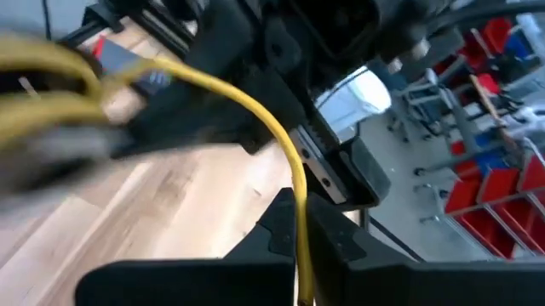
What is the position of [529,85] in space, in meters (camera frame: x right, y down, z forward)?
(3.349, -0.908, 3.584)

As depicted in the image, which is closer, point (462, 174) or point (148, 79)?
point (148, 79)

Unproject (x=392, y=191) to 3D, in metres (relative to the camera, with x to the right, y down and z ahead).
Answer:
(1.152, 0.363, 2.677)

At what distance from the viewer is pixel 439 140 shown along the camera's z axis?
4030 millimetres

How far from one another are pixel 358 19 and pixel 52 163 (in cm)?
13.2

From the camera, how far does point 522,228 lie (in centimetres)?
256.8

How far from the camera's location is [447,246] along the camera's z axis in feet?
9.708

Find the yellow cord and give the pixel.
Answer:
[298,223]

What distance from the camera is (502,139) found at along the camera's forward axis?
2.757 metres

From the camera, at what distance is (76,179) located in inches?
4.21

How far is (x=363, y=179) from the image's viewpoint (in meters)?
0.141

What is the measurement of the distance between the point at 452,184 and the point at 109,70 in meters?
3.413

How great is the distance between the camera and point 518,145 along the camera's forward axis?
2.643 m

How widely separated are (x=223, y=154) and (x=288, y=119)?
42.1 cm

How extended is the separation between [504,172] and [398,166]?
92.3cm

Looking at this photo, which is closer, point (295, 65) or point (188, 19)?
point (295, 65)

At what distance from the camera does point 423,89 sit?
3.198 meters

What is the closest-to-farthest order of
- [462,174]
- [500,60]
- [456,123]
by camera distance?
[462,174], [456,123], [500,60]
